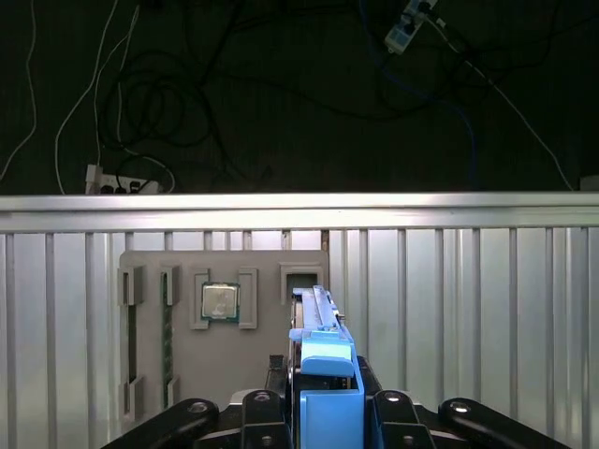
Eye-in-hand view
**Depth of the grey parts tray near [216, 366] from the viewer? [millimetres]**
It's roughly 370 mm from the lens.

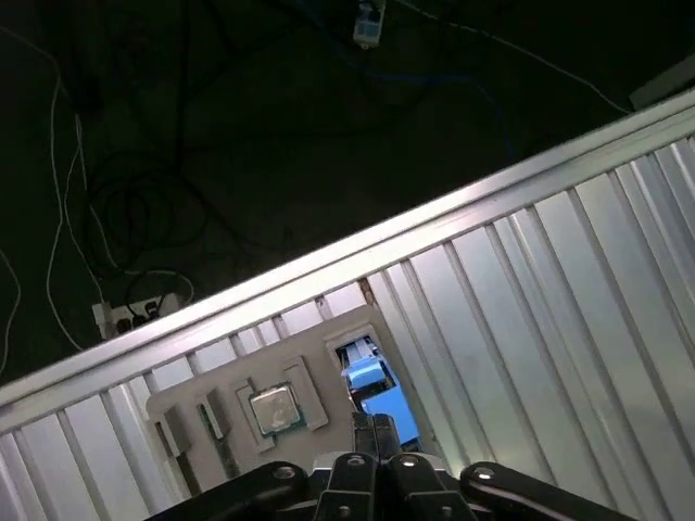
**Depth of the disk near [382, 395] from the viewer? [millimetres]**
It's roughly 208 mm from the lens.

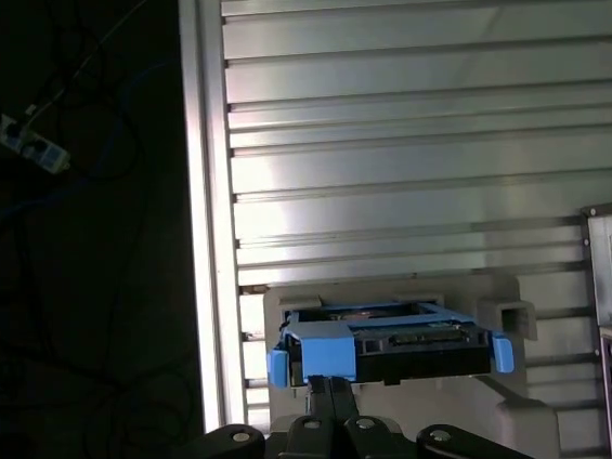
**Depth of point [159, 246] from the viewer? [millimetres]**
It's roughly 1200 mm from the lens.

